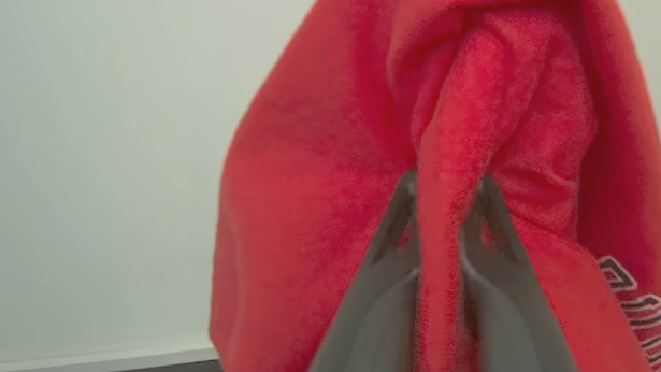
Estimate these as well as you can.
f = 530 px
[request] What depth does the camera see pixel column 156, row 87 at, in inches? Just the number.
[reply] 24.4
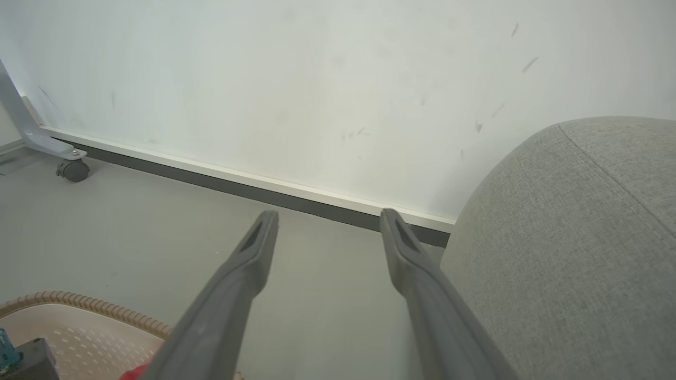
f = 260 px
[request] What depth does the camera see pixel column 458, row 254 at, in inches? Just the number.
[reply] 11.4
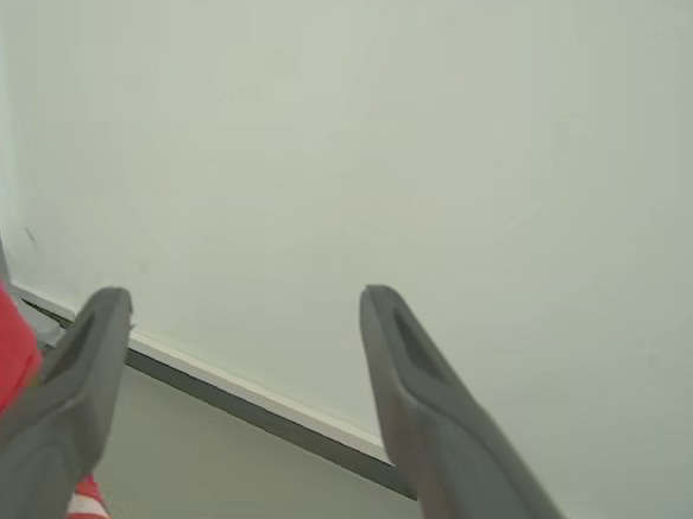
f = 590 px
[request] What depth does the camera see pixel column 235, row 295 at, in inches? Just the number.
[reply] 30.8
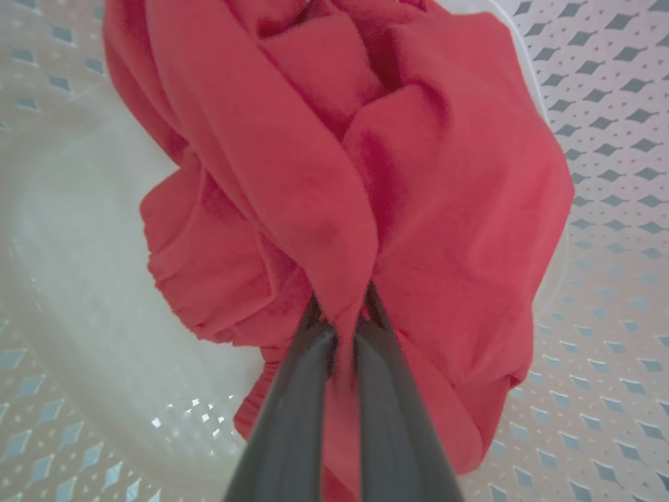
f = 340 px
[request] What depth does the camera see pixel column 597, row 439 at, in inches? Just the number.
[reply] 4.4
